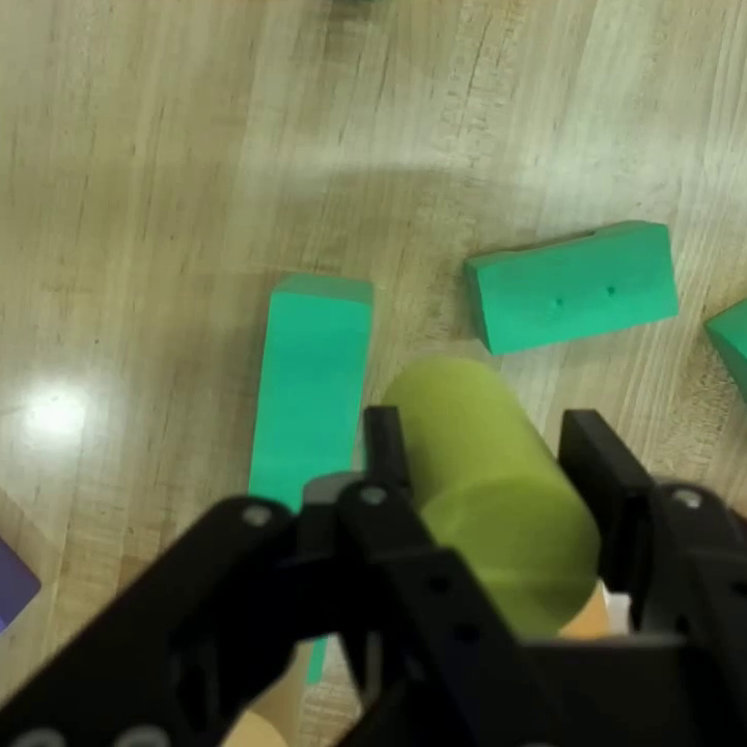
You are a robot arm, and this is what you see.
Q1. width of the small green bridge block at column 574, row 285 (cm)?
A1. 3.9 cm.

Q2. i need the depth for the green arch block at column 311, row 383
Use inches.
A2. 10.7 in.

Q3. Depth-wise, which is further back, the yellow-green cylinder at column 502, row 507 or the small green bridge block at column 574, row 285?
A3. The small green bridge block.

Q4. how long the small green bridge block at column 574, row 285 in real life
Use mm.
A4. 78 mm.

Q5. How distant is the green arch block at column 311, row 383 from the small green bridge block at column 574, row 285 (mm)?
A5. 112 mm.

